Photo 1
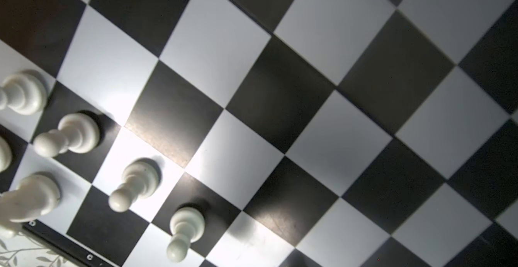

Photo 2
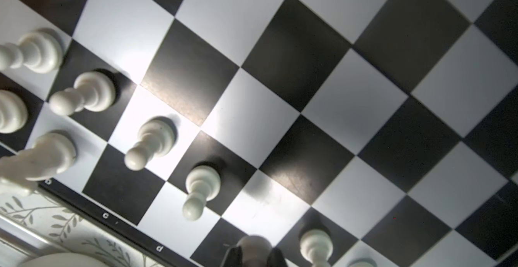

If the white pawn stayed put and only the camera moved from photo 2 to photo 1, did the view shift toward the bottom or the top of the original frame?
the top
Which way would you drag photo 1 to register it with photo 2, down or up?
up
